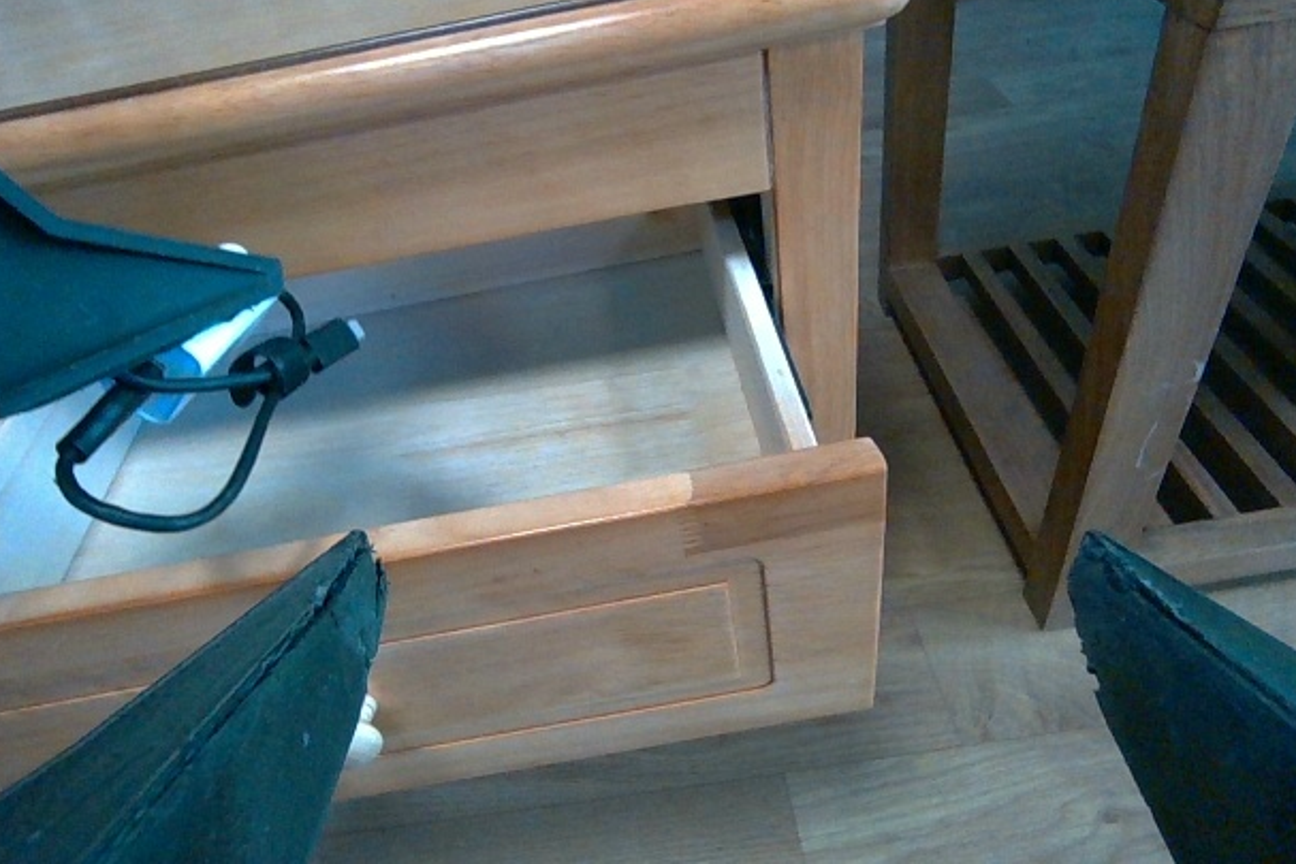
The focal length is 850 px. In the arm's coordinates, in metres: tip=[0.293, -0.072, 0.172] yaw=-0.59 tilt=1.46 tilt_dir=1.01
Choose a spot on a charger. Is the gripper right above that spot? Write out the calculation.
Charger: pixel (199, 353)
Going straight down, the gripper lands: below the image
Offset right in the image ~ -0.144 m
Offset up in the image ~ 0.127 m
Image right, in the arm's axes = (cos(yaw), sin(yaw)) = (cos(-0.59), sin(-0.59)) = (0.831, -0.556)
Image up, in the arm's axes = (-sin(yaw), cos(yaw)) = (0.556, 0.831)
Move = offset right * image right + offset up * image up = -0.144 * (0.831, -0.556) + 0.127 * (0.556, 0.831) = (-0.049, 0.186) m
Goal = tip + move = (0.293, -0.072) + (-0.049, 0.186) = (0.244, 0.114) m
Length of the move = sqrt((-0.049)**2 + 0.186**2) = 0.192 m
Lined up (within 0.02 m)? 0.192 >= 0.02, so no
